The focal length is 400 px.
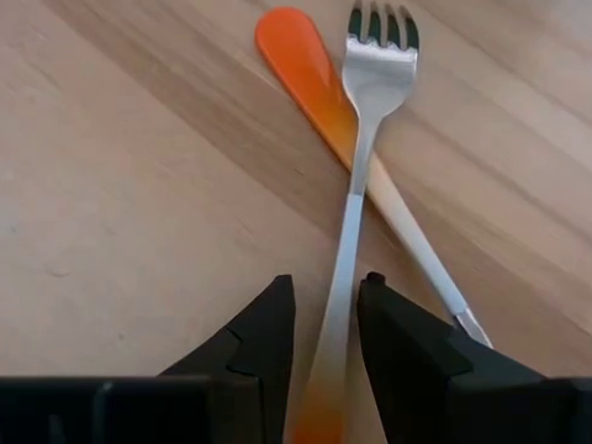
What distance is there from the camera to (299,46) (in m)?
0.120

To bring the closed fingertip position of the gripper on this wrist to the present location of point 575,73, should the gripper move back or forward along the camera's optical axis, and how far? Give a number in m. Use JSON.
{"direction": "forward", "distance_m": 0.019}

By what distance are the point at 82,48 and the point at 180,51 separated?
29 mm

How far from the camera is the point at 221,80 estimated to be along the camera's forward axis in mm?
118

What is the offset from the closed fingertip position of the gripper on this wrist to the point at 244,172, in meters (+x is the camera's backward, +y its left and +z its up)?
(-0.002, 0.024, 0.033)

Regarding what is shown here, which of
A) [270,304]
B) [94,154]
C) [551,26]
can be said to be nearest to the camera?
[270,304]

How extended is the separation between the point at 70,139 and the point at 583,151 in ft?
0.492

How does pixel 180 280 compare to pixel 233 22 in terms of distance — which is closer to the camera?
pixel 180 280

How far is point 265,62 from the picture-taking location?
0.121 meters

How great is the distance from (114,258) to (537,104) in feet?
0.432

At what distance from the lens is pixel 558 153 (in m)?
0.120

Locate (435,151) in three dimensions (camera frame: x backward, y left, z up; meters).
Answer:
(-0.117, -0.041, 0.021)

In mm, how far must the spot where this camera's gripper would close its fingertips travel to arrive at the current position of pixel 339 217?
21

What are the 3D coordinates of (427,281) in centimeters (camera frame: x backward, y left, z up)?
(-11.0, -3.6, -1.6)

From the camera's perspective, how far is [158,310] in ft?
0.329

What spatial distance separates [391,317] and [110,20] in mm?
118

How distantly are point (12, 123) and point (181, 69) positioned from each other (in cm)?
4.9

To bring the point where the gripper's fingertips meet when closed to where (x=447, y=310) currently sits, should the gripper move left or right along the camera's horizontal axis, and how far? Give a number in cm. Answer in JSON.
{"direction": "right", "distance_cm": 3.0}

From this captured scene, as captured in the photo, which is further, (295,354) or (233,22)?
(233,22)

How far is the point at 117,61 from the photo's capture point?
117 millimetres

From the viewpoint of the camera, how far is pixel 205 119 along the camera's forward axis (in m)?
0.115

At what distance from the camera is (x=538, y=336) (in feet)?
0.345

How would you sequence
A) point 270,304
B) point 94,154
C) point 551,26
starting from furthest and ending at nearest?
1. point 551,26
2. point 94,154
3. point 270,304

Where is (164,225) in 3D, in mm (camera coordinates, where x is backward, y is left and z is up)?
(-106, 35, -1)

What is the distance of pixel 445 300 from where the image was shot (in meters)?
0.103

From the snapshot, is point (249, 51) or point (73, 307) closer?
point (73, 307)

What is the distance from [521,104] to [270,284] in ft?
0.310
